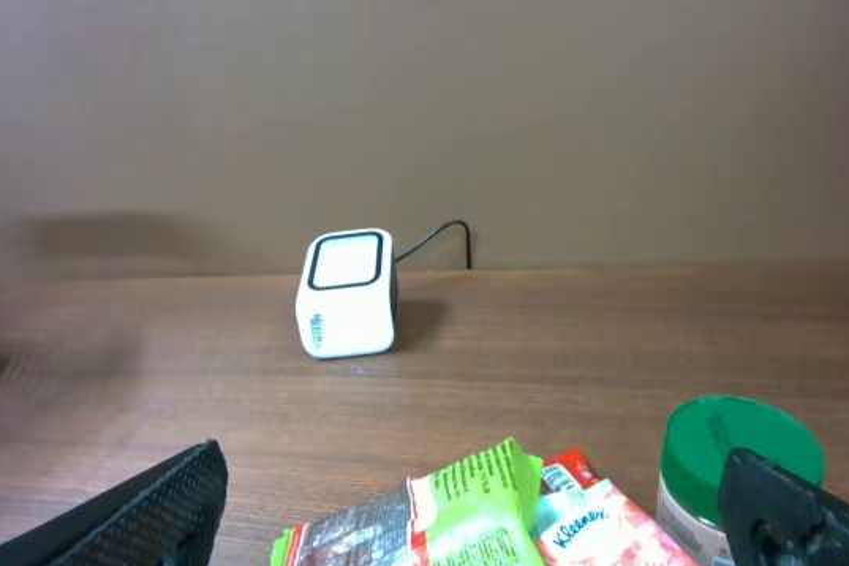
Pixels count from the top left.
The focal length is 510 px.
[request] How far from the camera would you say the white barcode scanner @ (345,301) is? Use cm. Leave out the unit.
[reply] 47.0
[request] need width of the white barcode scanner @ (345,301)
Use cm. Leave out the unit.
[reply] 9.3
